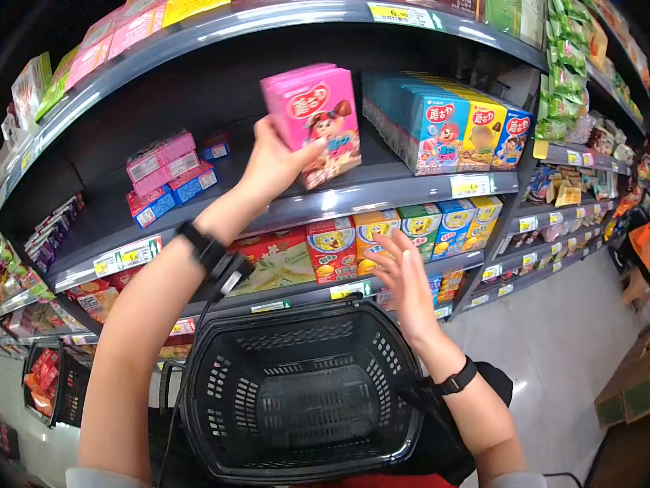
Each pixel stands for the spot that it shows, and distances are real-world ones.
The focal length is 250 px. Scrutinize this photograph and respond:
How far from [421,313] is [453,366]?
3.19 inches

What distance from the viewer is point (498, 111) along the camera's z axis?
296 mm

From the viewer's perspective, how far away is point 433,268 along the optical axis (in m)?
0.70

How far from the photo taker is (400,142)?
40.6 cm

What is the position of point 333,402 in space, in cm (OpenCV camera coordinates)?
(2.5, 49.4, 67.0)

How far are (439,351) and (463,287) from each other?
0.61 metres

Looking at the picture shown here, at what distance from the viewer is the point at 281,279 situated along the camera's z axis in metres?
0.55

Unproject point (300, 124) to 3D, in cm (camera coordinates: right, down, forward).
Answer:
(-2.7, -13.0, 25.1)

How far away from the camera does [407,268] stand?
25.3 centimetres

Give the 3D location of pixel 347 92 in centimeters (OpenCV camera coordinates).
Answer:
(2.4, -17.2, 24.5)

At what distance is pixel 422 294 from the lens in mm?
247

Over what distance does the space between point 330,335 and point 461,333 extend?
0.57m

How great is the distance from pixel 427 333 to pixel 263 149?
0.895ft

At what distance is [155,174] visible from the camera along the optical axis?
0.37 meters

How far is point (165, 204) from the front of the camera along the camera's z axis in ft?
1.25

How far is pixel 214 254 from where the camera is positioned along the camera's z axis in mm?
239
